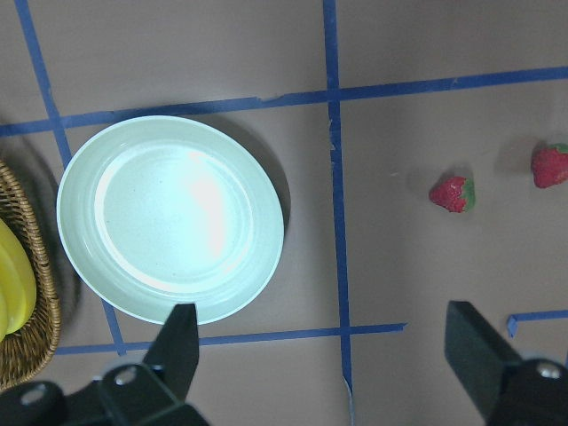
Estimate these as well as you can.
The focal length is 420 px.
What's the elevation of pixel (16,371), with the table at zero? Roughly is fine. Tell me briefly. It's 0.03 metres up.
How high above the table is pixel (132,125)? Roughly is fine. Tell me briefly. It's 0.02 metres up.
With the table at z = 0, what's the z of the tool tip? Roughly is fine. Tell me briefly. The tips are 0.22 metres up.
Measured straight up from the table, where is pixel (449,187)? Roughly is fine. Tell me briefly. Its height is 0.02 metres.
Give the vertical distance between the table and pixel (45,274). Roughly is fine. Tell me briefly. Its height is 0.04 metres.
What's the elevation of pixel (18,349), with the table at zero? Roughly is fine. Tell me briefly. It's 0.02 metres up.
